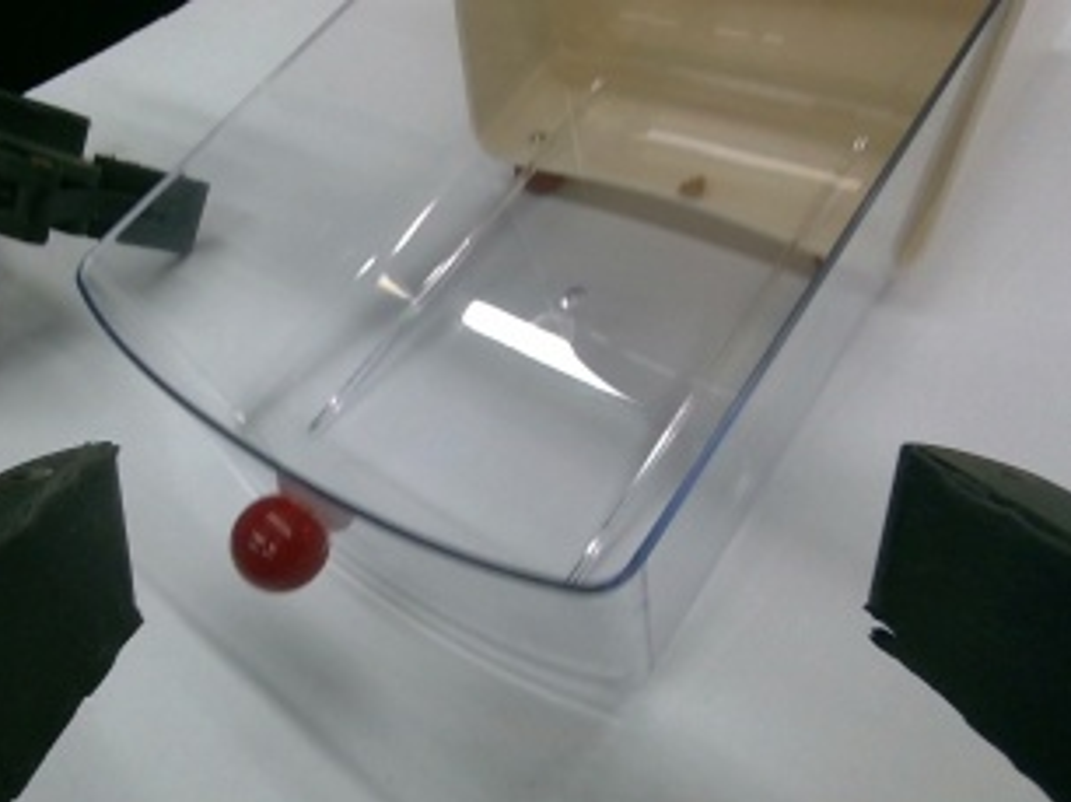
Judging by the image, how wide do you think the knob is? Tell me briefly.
Around 1.6 cm across.
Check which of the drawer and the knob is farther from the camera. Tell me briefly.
It would be the drawer.
